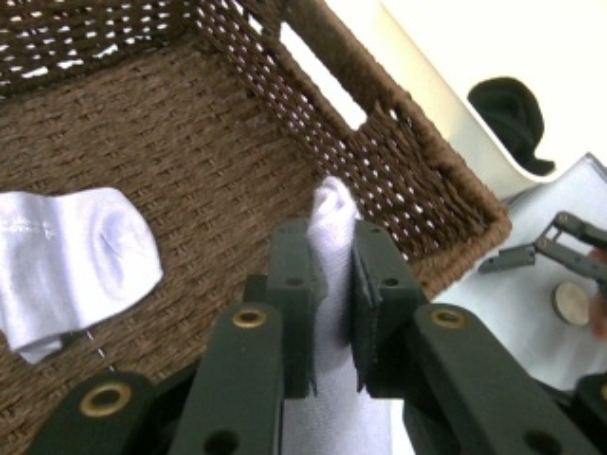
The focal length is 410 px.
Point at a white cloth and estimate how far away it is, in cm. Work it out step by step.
Position in the image: (59, 262)
Endpoints: (2, 193), (84, 329)
Size in pixels = √((84 - 2)² + (329 - 193)²) = 159 px
Real size ≈ 8.6 cm
Distance from the camera = focal length · real size / size in pixels = 410 · 8.6 / 159 = 22.2 cm
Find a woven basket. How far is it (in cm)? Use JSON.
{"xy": [196, 124], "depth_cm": 30.2}
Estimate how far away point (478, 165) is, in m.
0.300
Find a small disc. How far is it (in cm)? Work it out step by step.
Position in the image: (570, 298)
Endpoints: (570, 283), (570, 325)
Size in pixels = 325 - 283 = 42 px
Real size ≈ 3.5 cm
Distance from the camera = focal length · real size / size in pixels = 410 · 3.5 / 42 = 34.2 cm
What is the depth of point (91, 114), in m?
0.282
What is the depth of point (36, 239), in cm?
22.3
